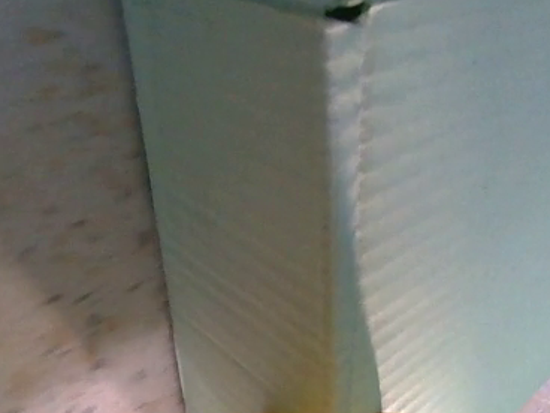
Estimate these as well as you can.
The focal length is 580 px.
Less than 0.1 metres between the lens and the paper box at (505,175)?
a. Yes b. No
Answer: a
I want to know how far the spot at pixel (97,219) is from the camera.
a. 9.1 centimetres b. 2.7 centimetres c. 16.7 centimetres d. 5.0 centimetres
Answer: a
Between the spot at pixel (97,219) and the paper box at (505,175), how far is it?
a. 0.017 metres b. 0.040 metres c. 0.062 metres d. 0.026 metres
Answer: c
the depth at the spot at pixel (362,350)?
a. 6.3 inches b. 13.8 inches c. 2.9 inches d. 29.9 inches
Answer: c
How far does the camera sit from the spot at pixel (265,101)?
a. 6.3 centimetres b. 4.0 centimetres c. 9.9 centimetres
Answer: a
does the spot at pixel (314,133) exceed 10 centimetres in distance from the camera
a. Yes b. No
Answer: b
